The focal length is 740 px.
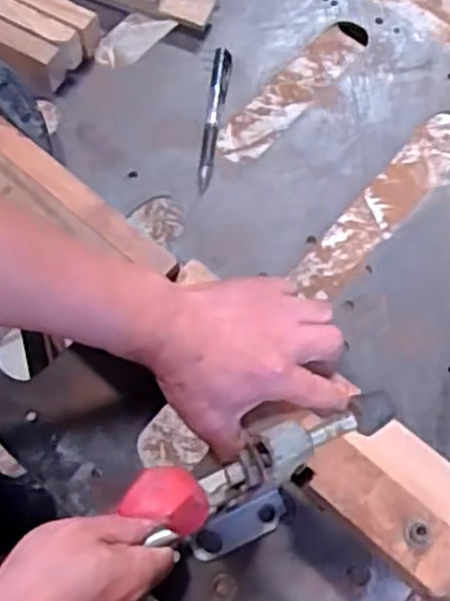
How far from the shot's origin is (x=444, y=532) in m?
0.483

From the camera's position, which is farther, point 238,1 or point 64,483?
point 238,1

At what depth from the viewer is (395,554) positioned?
1.563ft

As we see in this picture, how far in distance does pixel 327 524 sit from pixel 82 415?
187 mm

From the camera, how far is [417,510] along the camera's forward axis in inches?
19.07

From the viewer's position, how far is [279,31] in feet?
2.165

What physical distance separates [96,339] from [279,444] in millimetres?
150

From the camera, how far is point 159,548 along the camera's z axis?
47.3 centimetres

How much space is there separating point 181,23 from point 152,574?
1.494ft

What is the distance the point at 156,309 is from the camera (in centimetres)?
46.0

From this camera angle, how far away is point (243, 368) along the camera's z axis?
0.471 meters

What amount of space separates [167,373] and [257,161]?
22.3 cm

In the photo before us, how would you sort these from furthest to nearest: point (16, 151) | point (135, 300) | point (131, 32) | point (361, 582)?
point (131, 32) → point (16, 151) → point (361, 582) → point (135, 300)

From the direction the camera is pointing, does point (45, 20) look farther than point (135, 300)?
Yes

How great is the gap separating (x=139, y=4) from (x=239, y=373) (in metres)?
0.367

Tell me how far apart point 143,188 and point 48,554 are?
29.9 centimetres

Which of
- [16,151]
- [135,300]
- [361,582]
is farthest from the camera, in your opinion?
[16,151]

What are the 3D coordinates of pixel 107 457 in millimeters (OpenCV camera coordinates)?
(-83, 109, 526)

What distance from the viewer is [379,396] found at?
1.269ft

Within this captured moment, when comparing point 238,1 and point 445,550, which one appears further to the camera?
point 238,1

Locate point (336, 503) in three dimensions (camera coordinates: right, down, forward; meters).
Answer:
(0.071, 0.130, 0.489)

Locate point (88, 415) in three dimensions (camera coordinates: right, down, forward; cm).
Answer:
(-9.9, 8.2, 53.8)

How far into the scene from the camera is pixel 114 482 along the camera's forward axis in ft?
1.705
